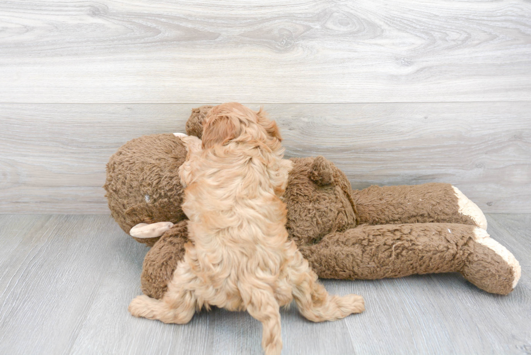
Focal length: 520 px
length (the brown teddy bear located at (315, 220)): 560 mm
